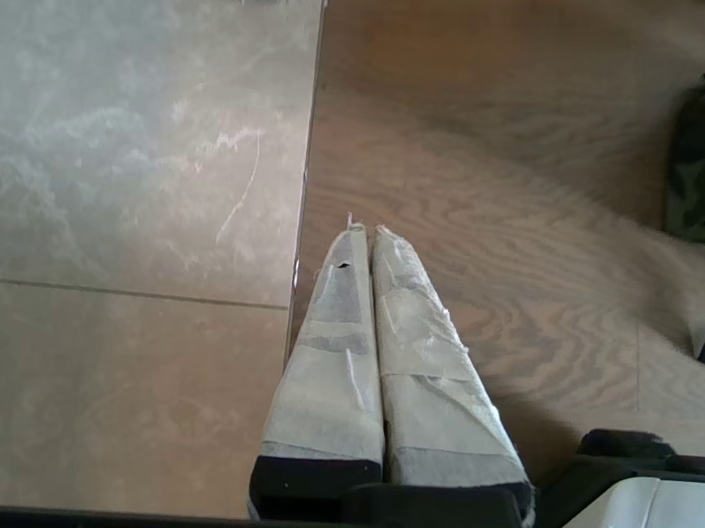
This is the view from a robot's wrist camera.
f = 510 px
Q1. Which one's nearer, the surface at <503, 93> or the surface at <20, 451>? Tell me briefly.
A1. The surface at <20, 451>, it seems.

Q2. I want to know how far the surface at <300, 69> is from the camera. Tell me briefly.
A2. About 680 millimetres.

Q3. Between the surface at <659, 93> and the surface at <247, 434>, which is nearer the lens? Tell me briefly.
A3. Closer: the surface at <247, 434>

